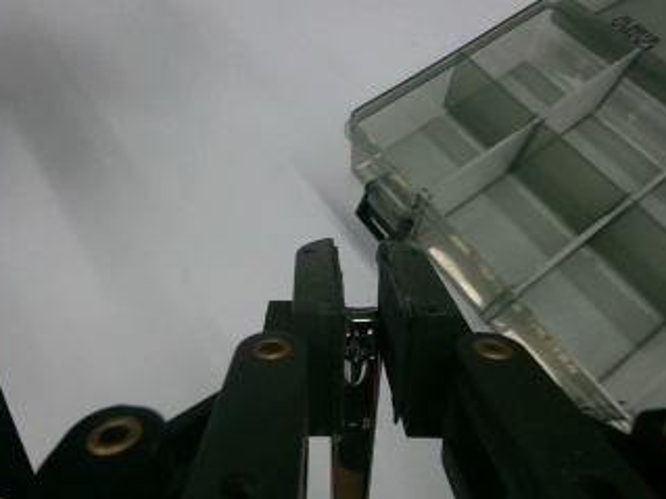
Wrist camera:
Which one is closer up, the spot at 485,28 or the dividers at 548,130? the dividers at 548,130
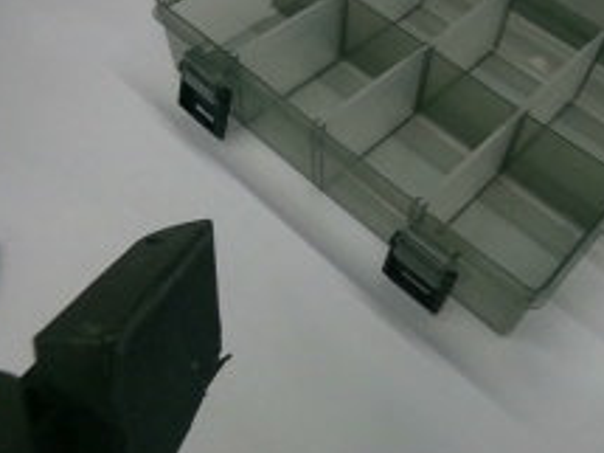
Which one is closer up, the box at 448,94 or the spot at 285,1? the box at 448,94
